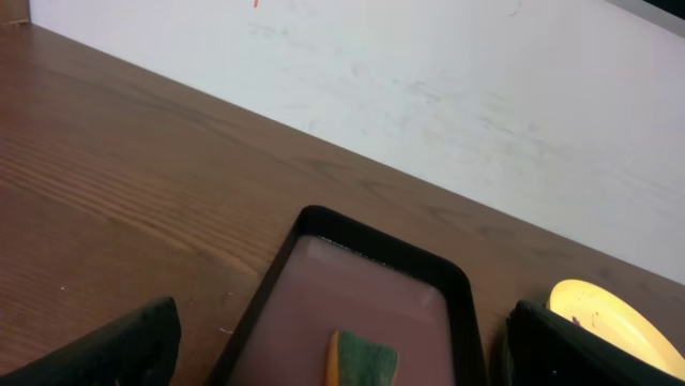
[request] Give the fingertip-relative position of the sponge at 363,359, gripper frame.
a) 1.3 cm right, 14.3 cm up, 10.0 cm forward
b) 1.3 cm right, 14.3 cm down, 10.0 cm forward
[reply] b
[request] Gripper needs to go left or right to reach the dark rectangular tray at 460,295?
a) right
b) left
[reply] a
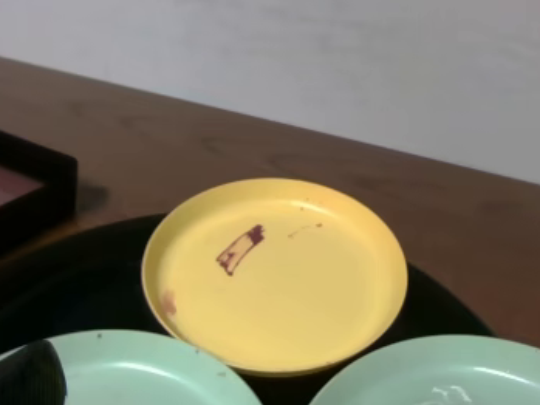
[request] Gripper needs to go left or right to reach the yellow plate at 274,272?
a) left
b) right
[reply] a
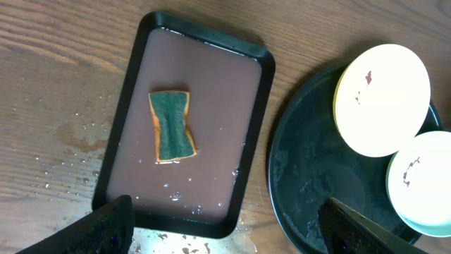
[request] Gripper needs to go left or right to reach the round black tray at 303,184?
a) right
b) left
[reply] a
